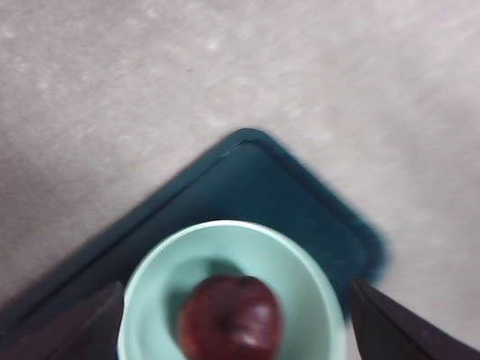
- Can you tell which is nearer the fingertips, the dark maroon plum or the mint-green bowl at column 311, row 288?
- The dark maroon plum
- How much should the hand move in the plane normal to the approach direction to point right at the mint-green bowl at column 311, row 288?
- Right by 0.045 m and down by 0.073 m
